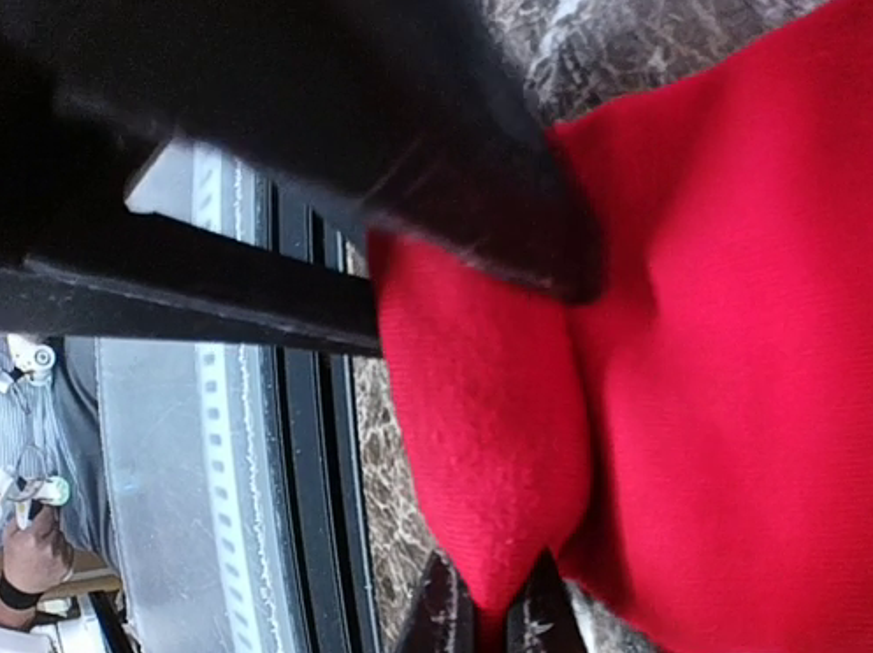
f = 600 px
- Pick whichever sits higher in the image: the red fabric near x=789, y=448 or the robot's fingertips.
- the red fabric near x=789, y=448
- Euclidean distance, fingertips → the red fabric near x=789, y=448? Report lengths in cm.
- 4.3 centimetres
